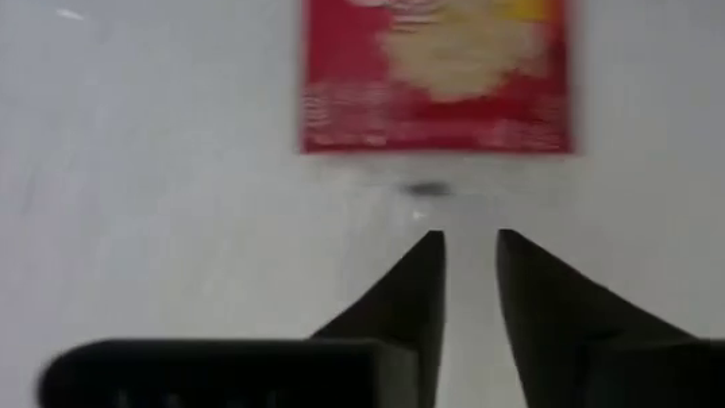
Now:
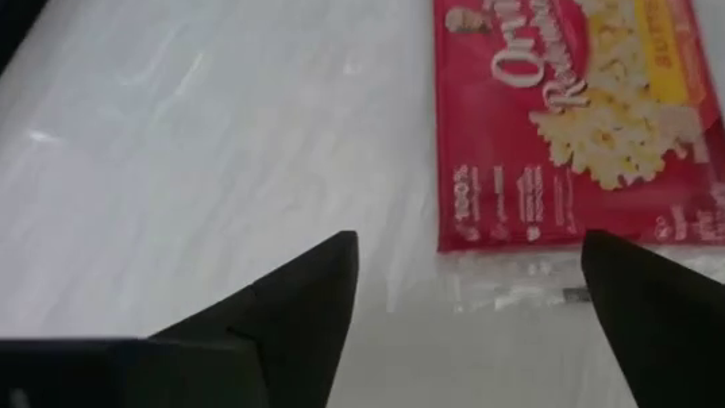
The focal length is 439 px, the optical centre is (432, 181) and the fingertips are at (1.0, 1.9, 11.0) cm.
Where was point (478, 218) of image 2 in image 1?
[330, 127]
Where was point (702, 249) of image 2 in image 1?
[529, 156]
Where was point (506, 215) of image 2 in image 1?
[355, 124]
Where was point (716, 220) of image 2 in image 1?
[546, 132]
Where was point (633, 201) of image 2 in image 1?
[469, 114]
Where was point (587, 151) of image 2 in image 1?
[428, 68]
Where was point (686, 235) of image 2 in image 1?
[516, 144]
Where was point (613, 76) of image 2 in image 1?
out of view
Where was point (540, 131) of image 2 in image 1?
[384, 49]
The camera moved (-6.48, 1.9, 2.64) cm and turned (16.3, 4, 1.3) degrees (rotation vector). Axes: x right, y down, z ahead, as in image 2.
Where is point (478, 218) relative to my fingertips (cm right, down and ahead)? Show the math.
Match in image 1: (330, 127)
Lens distortion: small
Corrected for the turn = (330, 127) rotated by (-16.3, -4, -1.3) degrees = (296, 256)
Parallax in x = 296 − 478 = -182 px
Pixels from centre = 296 − 432 = -136 px
Depth = (focal length × move right − pixels from centre × move ahead) ÷ parallax = (439 × (-6.48) − (-136) × 2.64) ÷ (-182) = (-2844.72 − (-359.04)) ÷ (-182) = -2485.68 ÷ (-182) = 13.7 cm
Right of the camera = (x − centre x) × depth ÷ focal length = (478 − 432) × 13.7 ÷ 439 = 1.4 cm
Down from the camera = (y − centre y) × depth ÷ focal length = (218 − 181) × 13.7 ÷ 439 = 1.2 cm
From the fingertips = (right, down, depth) − fingertips = (1.4, 1.2, 13.7) − (1.0, 1.9, 11.0) = (0.4, -0.7, 2.7) cm
Between the fingers? no
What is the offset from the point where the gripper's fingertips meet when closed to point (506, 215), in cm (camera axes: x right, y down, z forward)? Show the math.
Match in image 1: (355, 124)
Lens distortion: small
Corrected for the turn = (355, 124) rotated by (-16.3, -4, -1.3) degrees = (322, 252)
Parallax in x = 322 − 506 = -184 px
Pixels from centre = 322 − 432 = -110 px
Depth = (focal length × move right − pixels from centre × move ahead) ÷ parallax = (439 × (-6.48) − (-110) × 2.64) ÷ (-184) = (-2844.72 − (-290.4)) ÷ (-184) = -2554.32 ÷ (-184) = 13.9 cm
Right of the camera = (x − centre x) × depth ÷ focal length = (506 − 432) × 13.9 ÷ 439 = 2.3 cm
Down from the camera = (y − centre y) × depth ÷ focal length = (215 − 181) × 13.9 ÷ 439 = 1.1 cm
From the fingertips = (right, down, depth) − fingertips = (2.3, 1.1, 13.9) − (1.0, 1.9, 11.0) = (1.3, -0.8, 2.9) cm
Between the fingers? no
